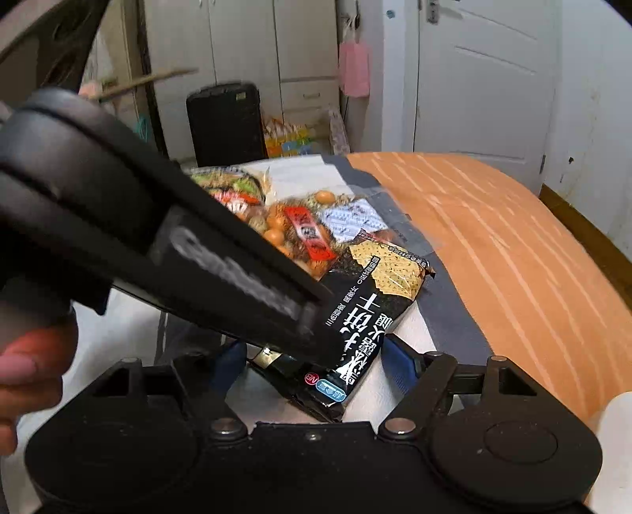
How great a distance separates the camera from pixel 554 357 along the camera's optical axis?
5.37 inches

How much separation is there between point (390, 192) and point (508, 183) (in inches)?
8.20

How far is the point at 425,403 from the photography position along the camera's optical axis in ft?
0.213

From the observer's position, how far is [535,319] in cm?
16.1

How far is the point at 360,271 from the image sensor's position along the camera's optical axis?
157 mm

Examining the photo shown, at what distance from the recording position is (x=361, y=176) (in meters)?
0.353

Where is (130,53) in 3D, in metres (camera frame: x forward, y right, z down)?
(1.113, -1.085, -1.309)

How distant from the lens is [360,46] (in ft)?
3.297

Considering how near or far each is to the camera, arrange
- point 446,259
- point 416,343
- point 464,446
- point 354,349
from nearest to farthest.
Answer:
point 464,446
point 354,349
point 416,343
point 446,259

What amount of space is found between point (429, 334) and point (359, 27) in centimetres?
144.8

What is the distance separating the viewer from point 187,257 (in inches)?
1.82

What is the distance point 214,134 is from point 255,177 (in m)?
1.237

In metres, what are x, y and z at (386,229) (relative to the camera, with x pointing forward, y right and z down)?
(0.232, 0.059, -0.036)

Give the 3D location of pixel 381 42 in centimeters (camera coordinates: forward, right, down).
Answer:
(86.7, 27.0, -90.9)

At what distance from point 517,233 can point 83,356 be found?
39.3cm

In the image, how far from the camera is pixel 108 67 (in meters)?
1.029

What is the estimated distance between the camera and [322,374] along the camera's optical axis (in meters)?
0.124

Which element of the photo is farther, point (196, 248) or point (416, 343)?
point (416, 343)

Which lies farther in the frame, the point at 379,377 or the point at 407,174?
the point at 407,174

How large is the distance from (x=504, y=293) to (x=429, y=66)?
1156 millimetres

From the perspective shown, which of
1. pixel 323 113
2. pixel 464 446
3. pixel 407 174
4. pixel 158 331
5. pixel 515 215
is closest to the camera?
pixel 464 446

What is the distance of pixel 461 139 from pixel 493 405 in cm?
137.4

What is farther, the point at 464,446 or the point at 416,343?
the point at 416,343
